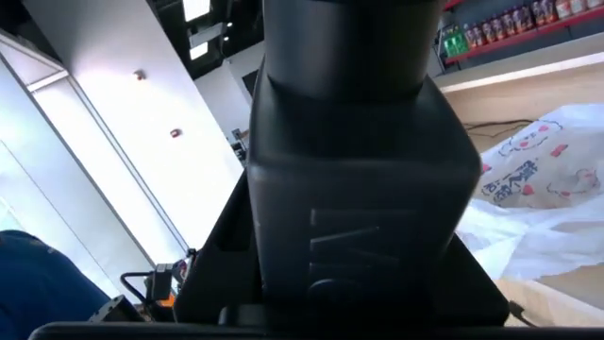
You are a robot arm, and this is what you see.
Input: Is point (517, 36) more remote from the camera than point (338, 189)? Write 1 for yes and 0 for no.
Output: 1
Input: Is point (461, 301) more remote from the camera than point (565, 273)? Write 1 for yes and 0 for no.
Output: 0
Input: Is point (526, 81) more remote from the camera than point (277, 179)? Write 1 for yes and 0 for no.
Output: 1
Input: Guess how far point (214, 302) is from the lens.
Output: I'd estimate 68 millimeters.
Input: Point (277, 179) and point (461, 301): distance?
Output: Around 52 millimeters.
